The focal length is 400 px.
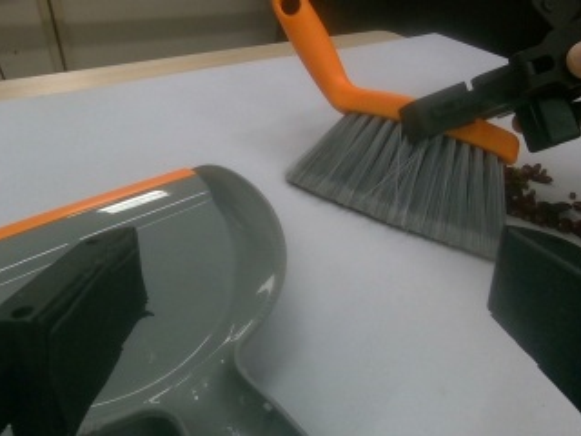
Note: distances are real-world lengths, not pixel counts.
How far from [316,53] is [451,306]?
0.176 meters

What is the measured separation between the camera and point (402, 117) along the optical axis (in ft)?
0.790

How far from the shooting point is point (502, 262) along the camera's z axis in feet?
0.275

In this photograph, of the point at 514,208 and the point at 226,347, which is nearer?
the point at 226,347

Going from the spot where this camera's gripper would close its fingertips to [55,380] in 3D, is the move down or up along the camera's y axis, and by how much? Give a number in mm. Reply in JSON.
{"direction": "down", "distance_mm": 18}

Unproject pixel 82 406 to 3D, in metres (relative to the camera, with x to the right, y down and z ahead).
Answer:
(-0.036, 0.033, 0.067)

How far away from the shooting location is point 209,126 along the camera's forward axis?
32.3cm

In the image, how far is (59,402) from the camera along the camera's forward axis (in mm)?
61

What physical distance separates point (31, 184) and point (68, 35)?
4.186 ft

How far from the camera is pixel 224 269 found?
8.09 inches

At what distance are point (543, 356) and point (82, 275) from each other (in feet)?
0.284

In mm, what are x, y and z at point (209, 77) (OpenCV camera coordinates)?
(-83, -145, 403)

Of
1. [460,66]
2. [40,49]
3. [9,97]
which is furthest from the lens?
[40,49]

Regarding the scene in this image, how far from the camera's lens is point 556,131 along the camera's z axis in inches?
8.26

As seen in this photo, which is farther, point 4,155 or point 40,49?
point 40,49

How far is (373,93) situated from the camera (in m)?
0.255

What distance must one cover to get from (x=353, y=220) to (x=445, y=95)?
0.091 m

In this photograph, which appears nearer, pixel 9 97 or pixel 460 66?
pixel 9 97

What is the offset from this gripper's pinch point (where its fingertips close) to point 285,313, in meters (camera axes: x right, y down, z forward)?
(-0.008, 0.038, 0.077)

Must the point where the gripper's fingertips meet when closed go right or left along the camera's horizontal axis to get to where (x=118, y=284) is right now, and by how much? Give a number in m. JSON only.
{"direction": "left", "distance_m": 0.041}

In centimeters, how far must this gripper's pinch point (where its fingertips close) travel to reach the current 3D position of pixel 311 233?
12.4

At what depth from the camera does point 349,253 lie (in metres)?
0.228

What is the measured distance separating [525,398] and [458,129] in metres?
0.145

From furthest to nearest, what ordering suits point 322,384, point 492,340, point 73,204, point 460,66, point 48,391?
point 460,66 > point 73,204 > point 492,340 > point 322,384 > point 48,391

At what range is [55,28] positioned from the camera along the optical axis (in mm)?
1203

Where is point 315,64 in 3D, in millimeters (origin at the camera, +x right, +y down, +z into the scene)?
(16, -102, 262)
